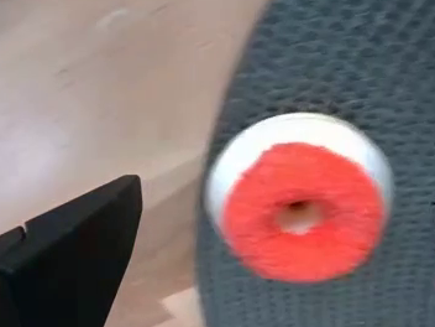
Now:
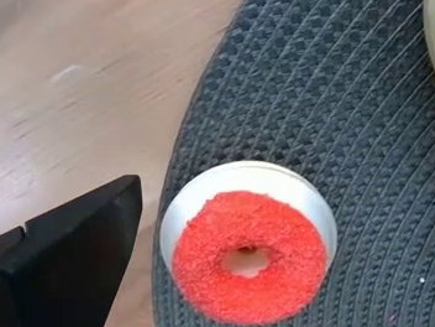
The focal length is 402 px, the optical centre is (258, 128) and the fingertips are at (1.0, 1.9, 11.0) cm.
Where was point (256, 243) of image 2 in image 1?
[311, 197]
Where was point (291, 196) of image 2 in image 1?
[349, 149]
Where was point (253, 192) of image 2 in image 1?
[311, 144]
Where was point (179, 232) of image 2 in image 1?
[230, 184]
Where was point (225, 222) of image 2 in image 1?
[280, 174]
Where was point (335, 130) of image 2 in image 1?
[395, 84]
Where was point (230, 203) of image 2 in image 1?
[286, 155]
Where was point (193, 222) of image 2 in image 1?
[246, 173]
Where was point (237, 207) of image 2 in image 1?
[294, 159]
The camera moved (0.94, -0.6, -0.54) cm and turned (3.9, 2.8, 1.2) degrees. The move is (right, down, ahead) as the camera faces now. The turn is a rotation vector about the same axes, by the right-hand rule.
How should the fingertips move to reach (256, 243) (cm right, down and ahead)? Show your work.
In image 1: (311, 197)
Lens distortion: small
With the camera's turn undone = (311, 197) rotated by (-3.9, -2.8, -1.2) degrees = (293, 224)
Parallax in x = 293 − 256 = 37 px
Pixels from centre = 293 − 258 = 35 px
Depth = (focal length × move right − pixels from centre × move ahead) / parallax = (402 × 0.94 − 35 × (-0.54)) / 37 = (377.88 − (-18.9)) / 37 = 396.78 / 37 = 10.7 cm
Right of the camera = (x − centre x) × depth / focal length = (256 − 258) × 10.7 / 402 = -0.1 cm
Down from the camera = (y − centre y) × depth / focal length = (243 − 128) × 10.7 / 402 = 3.1 cm
From the fingertips = (right, down, depth) − fingertips = (-0.1, 3.1, 10.7) − (1.0, 1.9, 11.0) = (-1.1, 1.2, -0.3) cm
If I closed now, would that point be between the fingertips? yes
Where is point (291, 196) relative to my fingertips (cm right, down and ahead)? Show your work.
In image 1: (349, 149)
Lens distortion: small
With the camera's turn undone = (349, 149) rotated by (-3.9, -2.8, -1.2) degrees = (330, 175)
Parallax in x = 330 − 291 = 39 px
Pixels from centre = 330 − 258 = 72 px
Depth = (focal length × move right − pixels from centre × move ahead) / parallax = (402 × 0.94 − 72 × (-0.54)) / 39 = (377.88 − (-38.88)) / 39 = 416.76 / 39 = 10.7 cm
Right of the camera = (x − centre x) × depth / focal length = (291 − 258) × 10.7 / 402 = 0.9 cm
Down from the camera = (y − centre y) × depth / focal length = (196 − 128) × 10.7 / 402 = 1.8 cm
From the fingertips = (right, down, depth) − fingertips = (0.9, 1.8, 10.7) − (1.0, 1.9, 11.0) = (-0.1, -0.1, -0.3) cm
If I closed now, would that point be between the fingertips? yes
